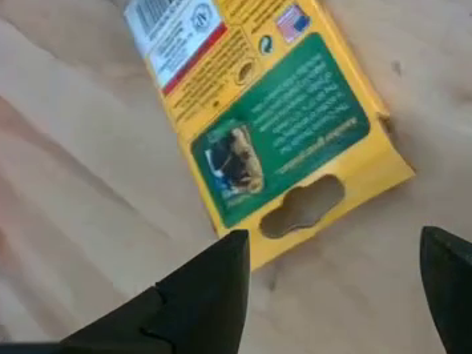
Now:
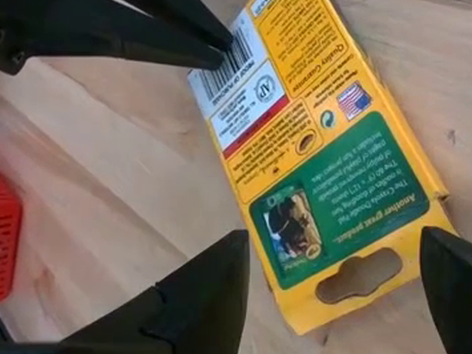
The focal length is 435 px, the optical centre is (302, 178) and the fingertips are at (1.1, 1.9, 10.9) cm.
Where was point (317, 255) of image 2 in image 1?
[260, 189]
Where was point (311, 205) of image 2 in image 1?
[252, 138]
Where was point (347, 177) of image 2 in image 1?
[288, 105]
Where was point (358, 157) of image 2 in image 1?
[298, 83]
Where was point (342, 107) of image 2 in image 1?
[280, 30]
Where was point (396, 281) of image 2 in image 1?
[340, 210]
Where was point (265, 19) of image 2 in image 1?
out of view
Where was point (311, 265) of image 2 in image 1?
[254, 200]
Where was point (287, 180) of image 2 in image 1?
[227, 113]
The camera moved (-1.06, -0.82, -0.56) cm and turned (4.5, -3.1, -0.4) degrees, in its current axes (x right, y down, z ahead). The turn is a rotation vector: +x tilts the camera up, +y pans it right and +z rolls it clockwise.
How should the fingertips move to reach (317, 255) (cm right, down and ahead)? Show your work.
In image 1: (260, 189)
Lens distortion: small
With the camera's turn undone = (260, 189) rotated by (-4.5, 3.1, 0.4) degrees = (283, 223)
Shift in x = 283 - 317 = -34 px
Pixels from centre = 283 - 302 = -19 px
Depth = (focal length · move right - pixels from centre · move ahead) / shift = (435 · (-1.06) - (-19) · (-0.56)) / (-34) = (-461.1 - 10.64) / (-34) = -471.74 / (-34) = 13.9 cm
Right of the camera = (x - centre x) · depth / focal length = (317 - 302) · 13.9 / 435 = 0.5 cm
Down from the camera = (y - centre y) · depth / focal length = (255 - 178) · 13.9 / 435 = 2.5 cm
From the fingertips = (right, down, depth) - fingertips = (0.5, 2.5, 13.9) - (1.1, 1.9, 10.9) = (-0.6, 0.6, 3.0) cm
Between the fingers? no
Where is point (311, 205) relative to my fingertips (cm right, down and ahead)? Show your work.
In image 1: (252, 138)
Lens distortion: small
With the camera's turn undone = (252, 138) rotated by (-4.5, 3.1, 0.4) degrees = (276, 172)
Shift in x = 276 - 311 = -35 px
Pixels from centre = 276 - 302 = -26 px
Depth = (focal length · move right - pixels from centre · move ahead) / shift = (435 · (-1.06) - (-26) · (-0.56)) / (-35) = (-461.1 - 14.56) / (-35) = -475.66 / (-35) = 13.6 cm
Right of the camera = (x - centre x) · depth / focal length = (311 - 302) · 13.6 / 435 = 0.3 cm
Down from the camera = (y - centre y) · depth / focal length = (205 - 178) · 13.6 / 435 = 0.8 cm
From the fingertips = (right, down, depth) - fingertips = (0.3, 0.8, 13.6) - (1.1, 1.9, 10.9) = (-0.8, -1.1, 2.7) cm
Between the fingers? no
